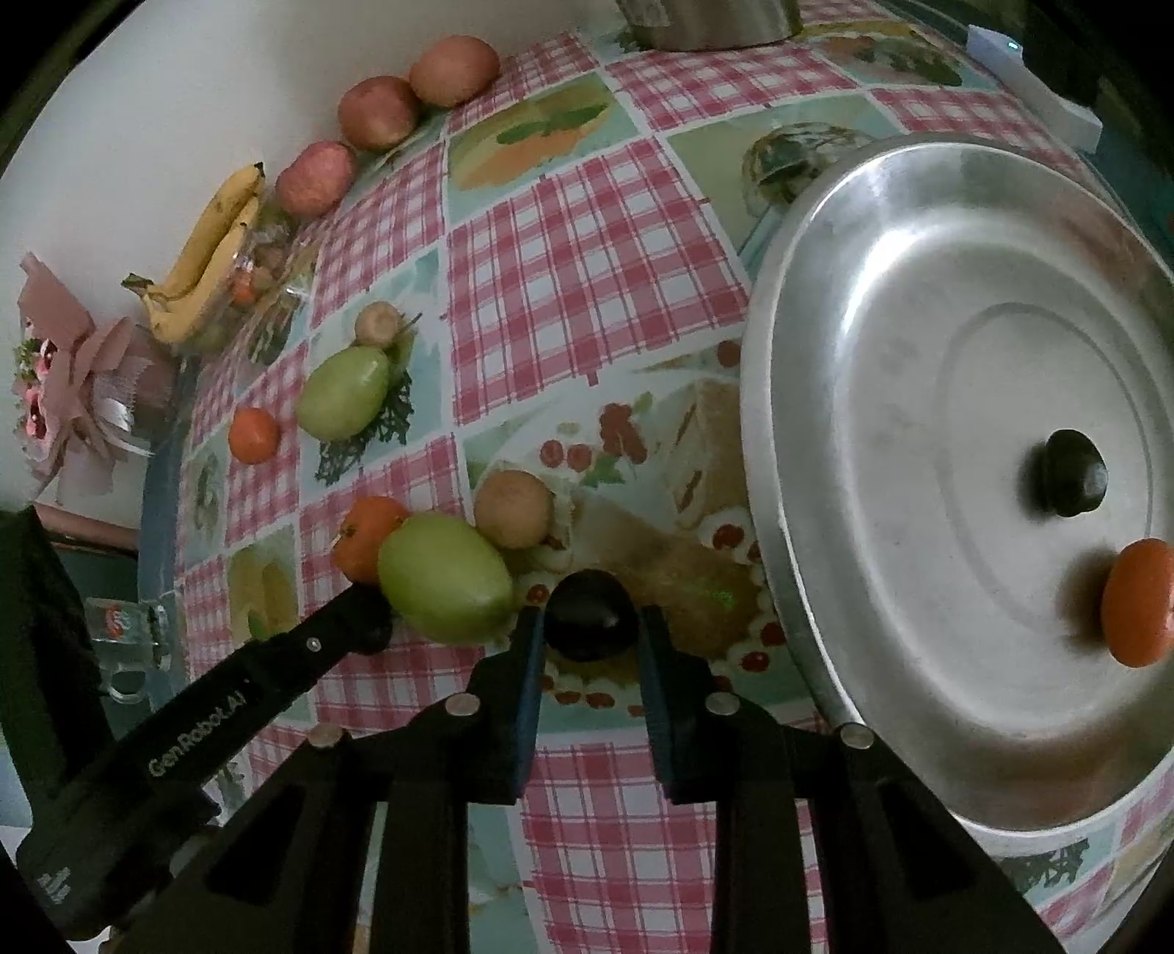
1. For someone standing across from the camera and looking straight back at it, is the round brown fruit near (514, 508) to the left or right of the metal lid?
Right
2. Would the NumPy slice img[:, :img.shape[1] // 2] include the metal lid?
No
